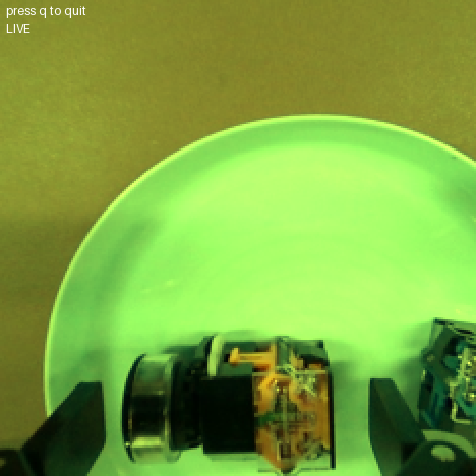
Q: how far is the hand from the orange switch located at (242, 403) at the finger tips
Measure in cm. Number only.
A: 2.4
